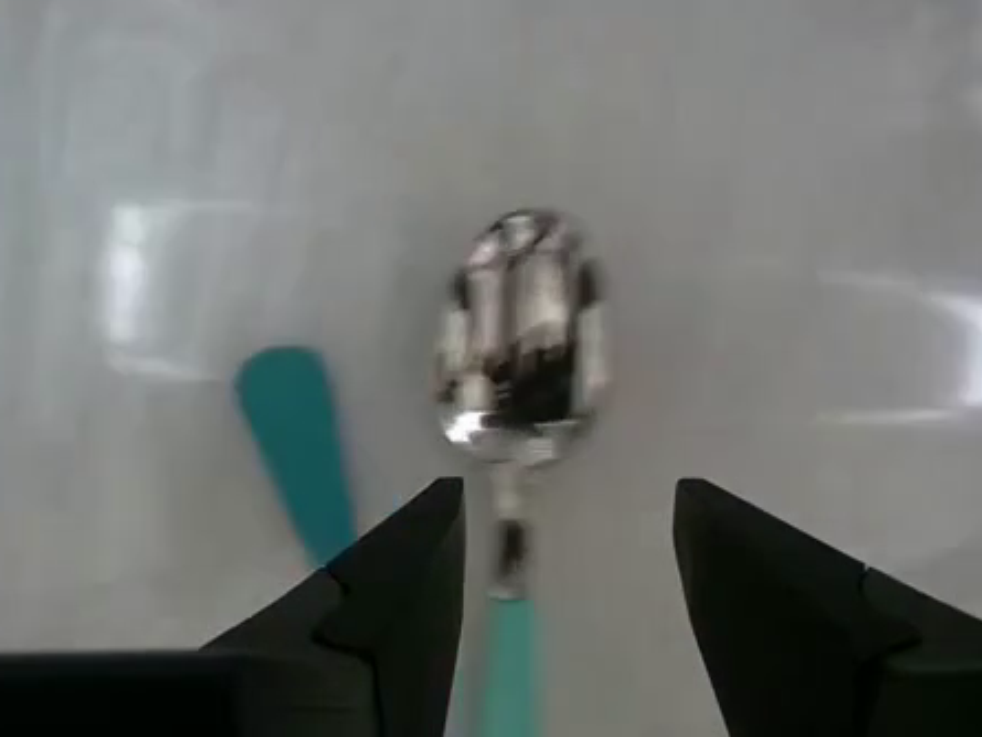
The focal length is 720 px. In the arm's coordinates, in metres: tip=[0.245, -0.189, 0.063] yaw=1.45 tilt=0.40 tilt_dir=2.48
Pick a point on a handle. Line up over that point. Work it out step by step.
Handle: pixel (296, 449)
Where the gripper would land: (484, 458)
Error right in the picture ~ -0.047 m
Error up in the picture ~ 0.003 m
Picture right, in the arm's axes = (cos(yaw), sin(yaw)) = (cos(1.45), sin(1.45)) = (0.121, 0.993)
Picture up, in the arm's axes = (-sin(yaw), cos(yaw)) = (-0.993, 0.121)
Move = error right * picture right + error up * picture up = -0.047 * (0.121, 0.993) + 0.003 * (-0.993, 0.121) = (-0.009, -0.046) m
Goal = tip + move = (0.245, -0.189) + (-0.009, -0.046) = (0.236, -0.235) m
Length of the move = sqrt((-0.009)**2 + (-0.046)**2) = 0.047 m
Lined up already (within 0.02 m)? 0.047 >= 0.02, so no
